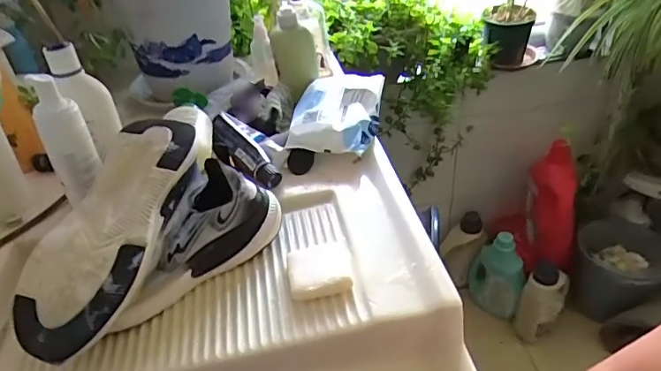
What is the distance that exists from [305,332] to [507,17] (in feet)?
3.971

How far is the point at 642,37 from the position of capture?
110.5 centimetres

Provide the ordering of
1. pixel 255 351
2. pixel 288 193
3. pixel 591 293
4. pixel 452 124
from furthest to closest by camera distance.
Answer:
pixel 591 293 > pixel 452 124 > pixel 288 193 > pixel 255 351

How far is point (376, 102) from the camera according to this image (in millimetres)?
762

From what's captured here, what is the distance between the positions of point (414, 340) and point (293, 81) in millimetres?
520

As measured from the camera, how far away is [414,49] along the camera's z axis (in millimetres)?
1222

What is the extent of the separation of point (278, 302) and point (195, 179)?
0.552 ft

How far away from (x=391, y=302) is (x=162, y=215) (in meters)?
0.241

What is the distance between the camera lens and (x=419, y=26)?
129.0cm

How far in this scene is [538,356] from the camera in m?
1.500

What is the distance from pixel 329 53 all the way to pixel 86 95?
19.03 inches

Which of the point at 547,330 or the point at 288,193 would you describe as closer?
the point at 288,193

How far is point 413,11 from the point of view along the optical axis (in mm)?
1260

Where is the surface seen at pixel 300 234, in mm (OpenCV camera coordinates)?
(-34, 56, 571)

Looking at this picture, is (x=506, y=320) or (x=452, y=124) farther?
(x=506, y=320)

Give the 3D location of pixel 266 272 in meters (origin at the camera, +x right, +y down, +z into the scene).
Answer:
(-0.069, 0.094, 0.538)

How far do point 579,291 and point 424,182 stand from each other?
0.586 meters

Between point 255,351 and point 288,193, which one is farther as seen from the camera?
point 288,193

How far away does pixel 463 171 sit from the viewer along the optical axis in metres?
1.615

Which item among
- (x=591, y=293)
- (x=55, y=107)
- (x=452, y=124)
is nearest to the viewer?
(x=55, y=107)

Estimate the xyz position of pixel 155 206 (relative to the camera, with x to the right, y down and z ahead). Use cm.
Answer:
(-17.0, 2.0, 48.4)

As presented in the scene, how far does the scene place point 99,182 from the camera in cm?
49.9

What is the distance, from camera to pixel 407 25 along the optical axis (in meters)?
1.281
